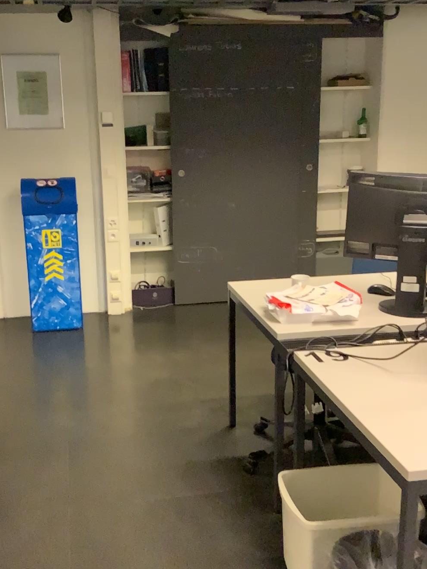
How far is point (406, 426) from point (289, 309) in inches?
38.1

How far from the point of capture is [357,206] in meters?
2.83

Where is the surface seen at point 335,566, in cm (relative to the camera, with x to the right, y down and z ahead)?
(33, 78, 193)

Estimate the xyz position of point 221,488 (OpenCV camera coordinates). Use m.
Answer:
(0.03, 0.84, 2.87)

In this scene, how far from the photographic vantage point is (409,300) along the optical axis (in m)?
2.92

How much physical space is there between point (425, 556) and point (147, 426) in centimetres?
189

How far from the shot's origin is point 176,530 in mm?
2567

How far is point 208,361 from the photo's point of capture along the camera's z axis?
4345 millimetres

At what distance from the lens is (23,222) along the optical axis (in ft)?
15.5

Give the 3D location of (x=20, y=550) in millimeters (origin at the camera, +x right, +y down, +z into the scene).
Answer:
(-689, 950, 2445)

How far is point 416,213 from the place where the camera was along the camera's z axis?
2.73 m

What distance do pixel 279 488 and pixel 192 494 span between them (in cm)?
53

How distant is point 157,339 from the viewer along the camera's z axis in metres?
4.83

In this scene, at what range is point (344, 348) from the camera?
2401 mm

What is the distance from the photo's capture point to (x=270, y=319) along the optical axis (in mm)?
2639
